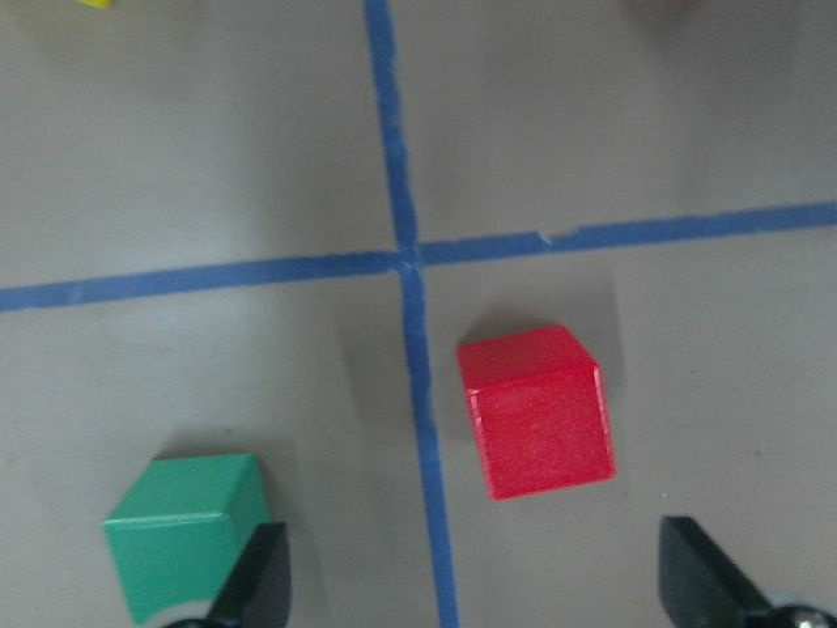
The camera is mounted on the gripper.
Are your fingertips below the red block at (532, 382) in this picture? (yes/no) Yes
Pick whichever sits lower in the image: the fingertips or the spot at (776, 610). The spot at (776, 610)
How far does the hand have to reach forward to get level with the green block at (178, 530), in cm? 6.7cm
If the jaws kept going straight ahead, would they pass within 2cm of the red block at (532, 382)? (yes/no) No
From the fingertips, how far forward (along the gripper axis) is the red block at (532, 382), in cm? 6.3cm
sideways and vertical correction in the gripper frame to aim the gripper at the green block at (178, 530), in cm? Left: 10.6cm and down: 3.2cm
